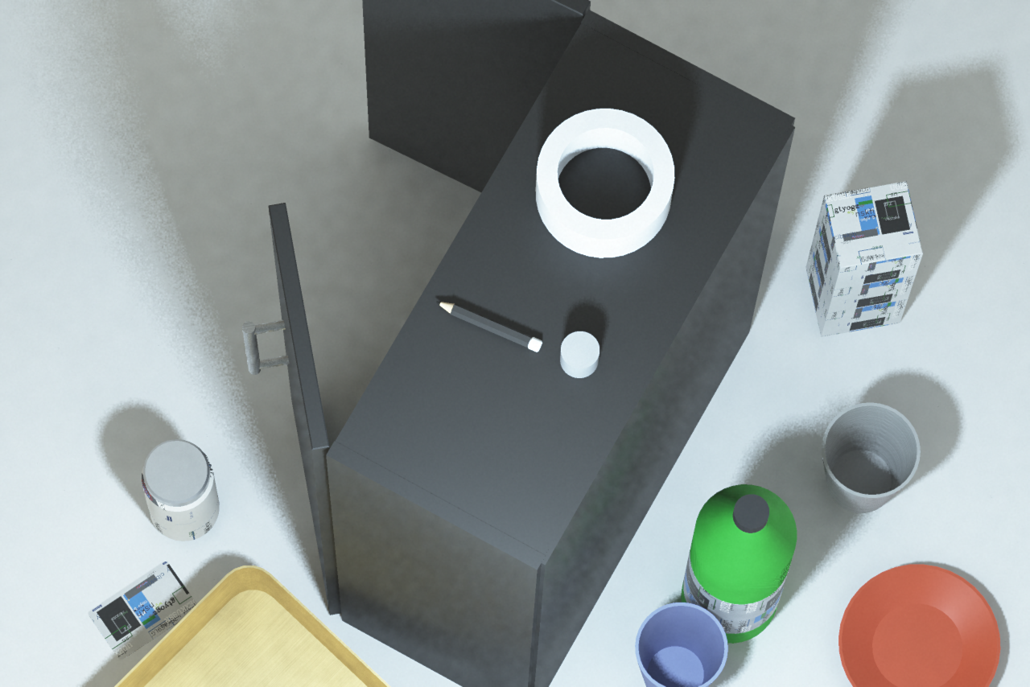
Say how far the surface at (303, 23) is from the cup at (681, 647).
A. 0.15m B. 1.51m C. 0.69m D. 0.32m
C. 0.69m
Report the depth value at the bottle at (740, 558).
A. 3.90m B. 7.55m
A. 3.90m
How far is the surface at (369, 104) from me, looking through this camera?
A. 19.02m B. 4.18m C. 11.48m D. 6.93m
B. 4.18m
In this image, which is closer: the surface at (303, 23) or the surface at (556, 534)?
A. the surface at (303, 23) B. the surface at (556, 534)
B. the surface at (556, 534)
I'm wondering how far the bottle at (740, 558) is from the box at (863, 258).
A. 0.20m B. 0.31m C. 0.13m D. 0.08m
B. 0.31m
From this vantage point, how far off is the cup at (681, 647)?
A. 13.65m B. 7.52m C. 4.14m
C. 4.14m
